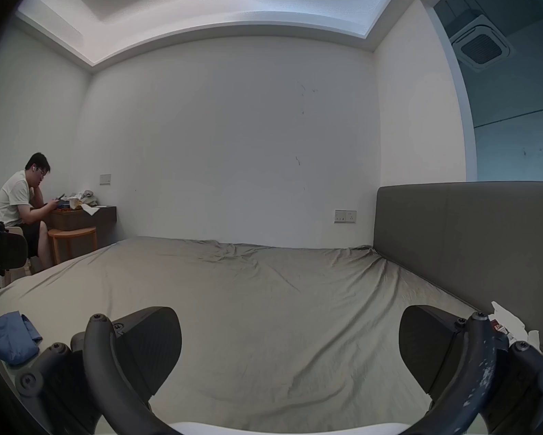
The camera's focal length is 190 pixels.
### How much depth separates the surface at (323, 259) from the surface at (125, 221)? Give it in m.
0.3 m.

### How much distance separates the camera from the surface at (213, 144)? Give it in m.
1.4 m.

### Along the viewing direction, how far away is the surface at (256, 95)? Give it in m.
1.3 m.

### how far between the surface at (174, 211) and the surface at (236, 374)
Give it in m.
1.3 m.

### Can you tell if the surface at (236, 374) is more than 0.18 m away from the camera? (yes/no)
Yes.

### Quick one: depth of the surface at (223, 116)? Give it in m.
1.3 m.

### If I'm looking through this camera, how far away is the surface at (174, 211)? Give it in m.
1.4 m.

